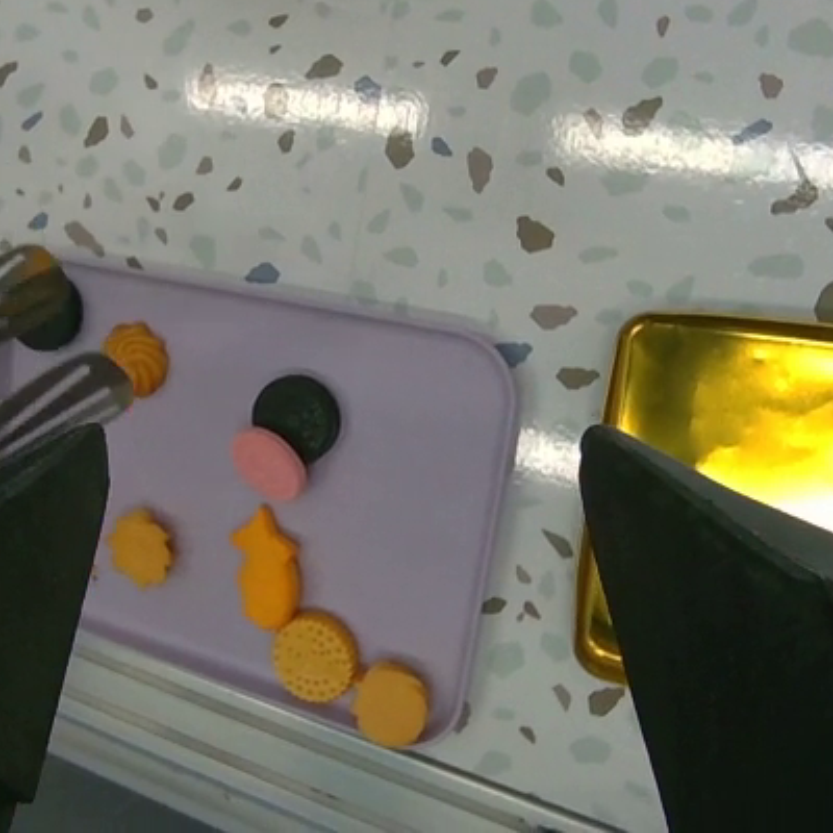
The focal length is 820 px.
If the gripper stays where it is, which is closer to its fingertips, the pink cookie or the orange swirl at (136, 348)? the pink cookie
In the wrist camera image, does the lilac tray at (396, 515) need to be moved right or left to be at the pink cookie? left
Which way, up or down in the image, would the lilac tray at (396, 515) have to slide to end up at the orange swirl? up
